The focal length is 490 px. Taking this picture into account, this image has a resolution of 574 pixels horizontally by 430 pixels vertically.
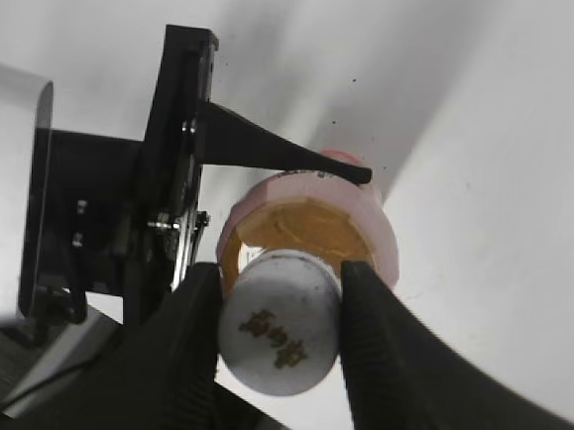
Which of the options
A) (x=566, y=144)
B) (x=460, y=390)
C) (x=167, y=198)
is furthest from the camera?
(x=566, y=144)

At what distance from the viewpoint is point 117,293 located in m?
0.187

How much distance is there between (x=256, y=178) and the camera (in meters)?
0.329

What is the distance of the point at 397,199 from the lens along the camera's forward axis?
12.55 inches

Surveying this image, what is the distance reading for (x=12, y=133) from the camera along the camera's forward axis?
118 millimetres

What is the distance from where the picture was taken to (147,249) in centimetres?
18.2

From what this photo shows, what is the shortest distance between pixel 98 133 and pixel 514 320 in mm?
308

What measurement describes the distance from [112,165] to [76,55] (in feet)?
0.665

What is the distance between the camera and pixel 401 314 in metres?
0.092

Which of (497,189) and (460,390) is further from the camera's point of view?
(497,189)

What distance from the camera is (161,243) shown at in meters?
0.190

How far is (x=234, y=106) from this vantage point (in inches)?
12.73

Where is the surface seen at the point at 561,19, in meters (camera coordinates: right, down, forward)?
(0.159, -0.114, 0.281)

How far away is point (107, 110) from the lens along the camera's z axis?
1.110 ft

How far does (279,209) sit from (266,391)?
2.25 inches

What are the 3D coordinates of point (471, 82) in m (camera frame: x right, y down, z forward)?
(0.113, -0.081, 0.296)

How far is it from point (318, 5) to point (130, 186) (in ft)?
0.633

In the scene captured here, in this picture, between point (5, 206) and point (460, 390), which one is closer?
point (460, 390)

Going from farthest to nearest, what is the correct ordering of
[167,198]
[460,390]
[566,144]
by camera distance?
[566,144], [167,198], [460,390]

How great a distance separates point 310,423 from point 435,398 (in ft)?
1.050

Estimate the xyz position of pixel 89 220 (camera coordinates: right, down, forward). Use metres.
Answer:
(-0.068, 0.002, 0.168)

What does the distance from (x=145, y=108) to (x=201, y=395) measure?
273 millimetres
